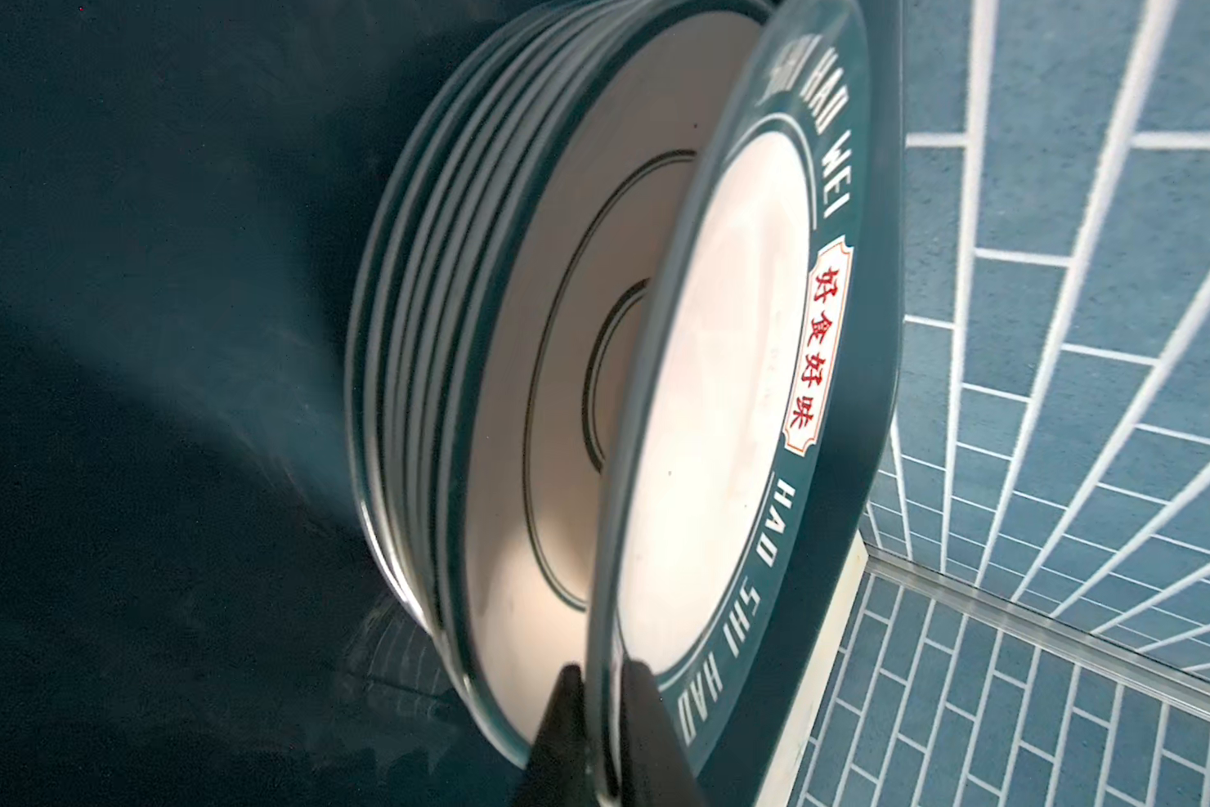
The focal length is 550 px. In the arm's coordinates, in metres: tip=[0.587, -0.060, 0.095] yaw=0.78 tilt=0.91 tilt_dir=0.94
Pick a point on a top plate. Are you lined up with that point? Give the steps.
Top plate: pixel (722, 378)
Where the gripper would land if it went straight down: (531, 644)
Gap right in the picture: about 0.084 m
Gap up in the picture: about 0.024 m
Picture right, in the arm's axes = (cos(yaw), sin(yaw)) = (cos(0.78), sin(0.78)) = (0.711, 0.703)
Picture up, in the arm's axes = (-sin(yaw), cos(yaw)) = (-0.703, 0.711)
Move = gap right * picture right + gap up * picture up = 0.084 * (0.711, 0.703) + 0.024 * (-0.703, 0.711) = (0.043, 0.076) m
Target = tip + move = (0.587, -0.060) + (0.043, 0.076) = (0.630, 0.016) m
Length of the move = sqrt(0.043^2 + 0.076^2) = 0.087 m
Lined up (within 0.02 m)? 0.087 >= 0.02, so no
